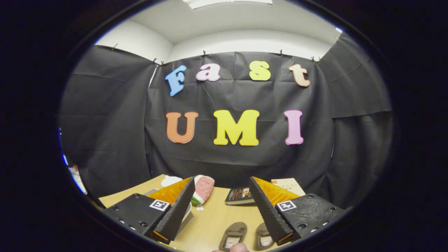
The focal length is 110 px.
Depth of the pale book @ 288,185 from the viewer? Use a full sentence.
The camera's distance to the pale book @ 288,185 comes out to 19.4 inches.

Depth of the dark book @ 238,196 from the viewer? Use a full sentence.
The camera's distance to the dark book @ 238,196 comes out to 20.9 inches.

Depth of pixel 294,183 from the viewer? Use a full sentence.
The camera's distance to pixel 294,183 comes out to 19.9 inches.

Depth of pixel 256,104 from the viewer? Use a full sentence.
The camera's distance to pixel 256,104 comes out to 33.1 inches.

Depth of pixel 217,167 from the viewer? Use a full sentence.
The camera's distance to pixel 217,167 comes out to 33.5 inches.

